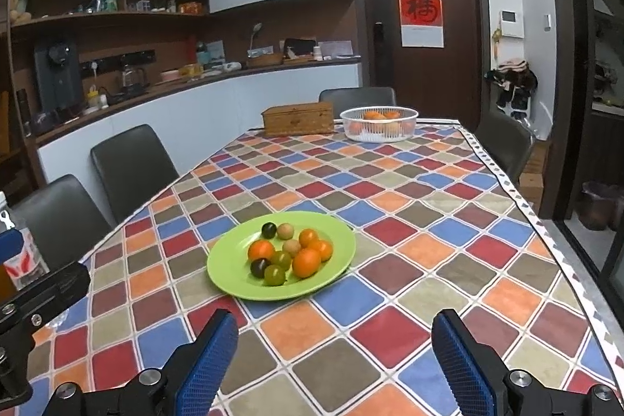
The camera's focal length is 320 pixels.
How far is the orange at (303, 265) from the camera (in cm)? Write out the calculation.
True span ≈ 4.1 cm
Edges: (297, 276), (315, 249)
Span in the image = sqrt((315 - 297)^2 + (276 - 249)^2) = 32 px
Depth = focal length * true span / span in the image = 320 * 4.1 / 32 = 41.0 cm
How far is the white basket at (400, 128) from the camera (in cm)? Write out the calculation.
True span ≈ 22.8 cm
Edges: (343, 123), (415, 125)
Span in the image = sqrt((415 - 343)^2 + (125 - 123)^2) = 72 px
Depth = focal length * true span / span in the image = 320 * 22.8 / 72 = 101.3 cm
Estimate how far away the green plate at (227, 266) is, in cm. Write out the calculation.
True span ≈ 21.5 cm
Edges: (207, 262), (355, 249)
Span in the image = sqrt((355 - 207)^2 + (262 - 249)^2) = 149 px
Depth = focal length * true span / span in the image = 320 * 21.5 / 149 = 46.2 cm
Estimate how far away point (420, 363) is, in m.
0.292
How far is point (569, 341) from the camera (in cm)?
27.5
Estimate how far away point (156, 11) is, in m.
1.519
